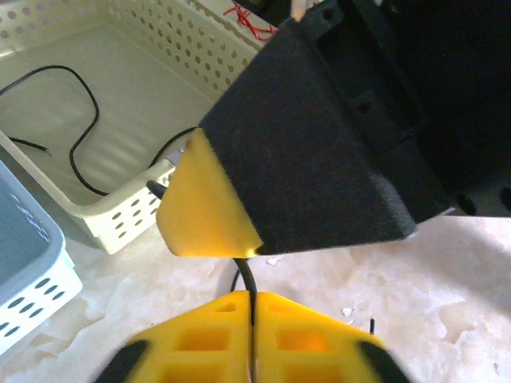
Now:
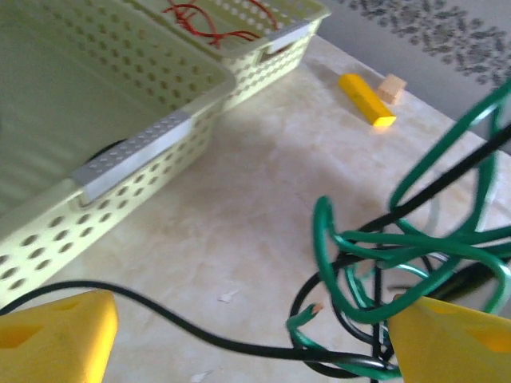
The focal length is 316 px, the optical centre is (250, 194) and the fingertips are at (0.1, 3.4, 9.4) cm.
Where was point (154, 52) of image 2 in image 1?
[213, 46]
